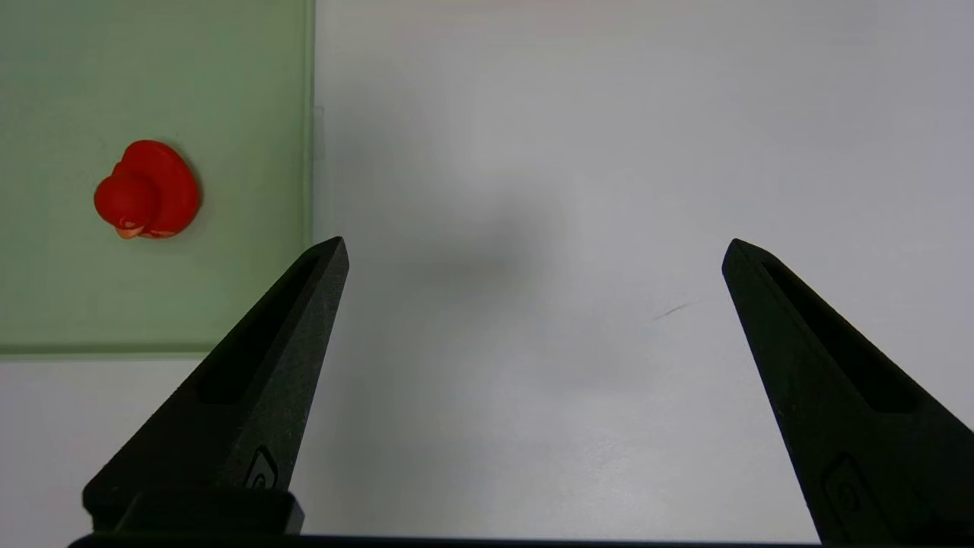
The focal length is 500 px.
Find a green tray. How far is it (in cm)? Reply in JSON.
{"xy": [180, 73], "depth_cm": 28.2}
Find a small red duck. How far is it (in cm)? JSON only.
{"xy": [147, 196], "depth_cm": 24.4}
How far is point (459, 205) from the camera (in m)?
0.28
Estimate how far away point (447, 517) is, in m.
0.27
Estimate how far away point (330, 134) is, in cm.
28.2
